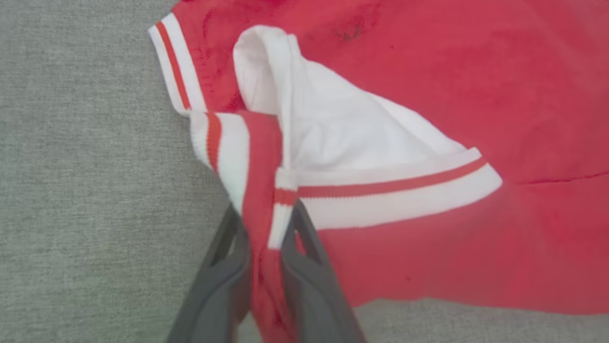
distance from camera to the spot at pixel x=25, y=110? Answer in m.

0.157

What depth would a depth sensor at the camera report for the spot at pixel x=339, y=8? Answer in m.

0.208

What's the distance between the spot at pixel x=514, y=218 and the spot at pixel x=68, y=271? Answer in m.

0.208

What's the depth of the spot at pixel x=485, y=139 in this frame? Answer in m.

0.212

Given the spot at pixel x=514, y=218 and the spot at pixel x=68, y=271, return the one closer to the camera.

spot at pixel x=68, y=271

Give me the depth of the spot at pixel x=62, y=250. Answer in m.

0.142

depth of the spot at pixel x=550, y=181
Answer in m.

0.220

